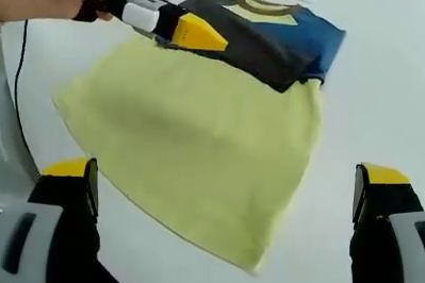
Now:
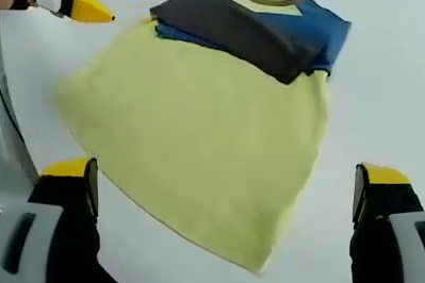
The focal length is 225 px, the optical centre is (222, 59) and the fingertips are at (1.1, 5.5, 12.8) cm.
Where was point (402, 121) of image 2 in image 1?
[396, 127]
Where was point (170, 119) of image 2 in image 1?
[168, 124]
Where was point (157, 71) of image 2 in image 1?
[155, 78]
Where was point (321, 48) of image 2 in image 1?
[315, 57]
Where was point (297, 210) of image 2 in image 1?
[290, 213]
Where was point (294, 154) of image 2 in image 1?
[287, 159]
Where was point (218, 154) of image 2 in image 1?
[214, 158]
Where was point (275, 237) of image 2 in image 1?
[268, 239]
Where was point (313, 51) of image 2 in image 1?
[307, 60]
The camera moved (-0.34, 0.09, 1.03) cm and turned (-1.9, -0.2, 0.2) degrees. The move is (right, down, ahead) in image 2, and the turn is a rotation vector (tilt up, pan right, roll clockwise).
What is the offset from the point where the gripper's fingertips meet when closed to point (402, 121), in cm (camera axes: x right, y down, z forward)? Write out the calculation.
Match in image 1: (396, 127)
Lens distortion: too large to triangulate
Depth ≈ 19.9 cm
Right of the camera ≈ 21.6 cm
Down from the camera ≈ 7.6 cm
Offset = (right, down, depth) - fingertips = (21.6, 7.6, 19.9) - (1.1, 5.5, 12.8) = (20.5, 2.1, 7.1) cm
Between the fingers? no
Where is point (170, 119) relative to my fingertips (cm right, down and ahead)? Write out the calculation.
Match in image 1: (168, 124)
Lens distortion: small
Corrected for the turn = (168, 124) rotated by (1.9, 0.2, -0.2) degrees = (170, 116)
Parallax in y = 116 - 119 = -3 px, too small to triangulate
Depth ≈ 24.1 cm
Right of the camera ≈ -5.8 cm
Down from the camera ≈ 6.8 cm
Offset = (right, down, depth) - fingertips = (-5.8, 6.8, 24.1) - (1.1, 5.5, 12.8) = (-6.9, 1.3, 11.3) cm
Between the fingers? no
